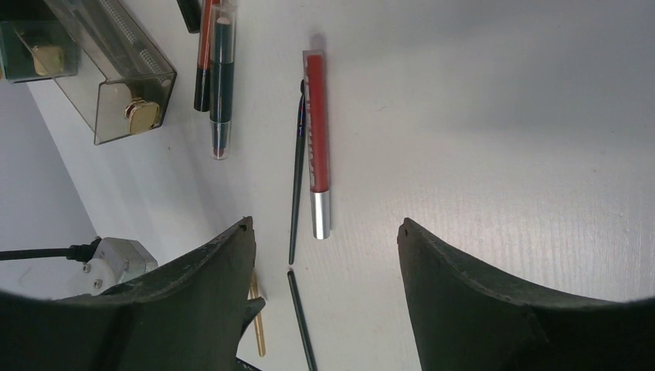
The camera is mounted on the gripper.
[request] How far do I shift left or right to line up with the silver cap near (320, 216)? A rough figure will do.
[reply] left: 5 mm
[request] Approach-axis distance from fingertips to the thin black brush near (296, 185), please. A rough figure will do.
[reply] about 81 mm
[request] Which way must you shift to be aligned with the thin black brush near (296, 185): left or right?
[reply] left
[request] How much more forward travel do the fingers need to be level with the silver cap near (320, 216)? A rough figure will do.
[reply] about 55 mm
